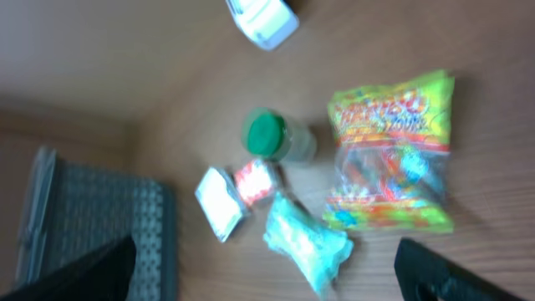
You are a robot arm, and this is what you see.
What is the Euclidean distance from the gripper fingertips to the Haribo bag @ 389,118 in inches? Reply in plain English. Answer: The distance from the fingertips to the Haribo bag @ 389,118 is 10 inches.
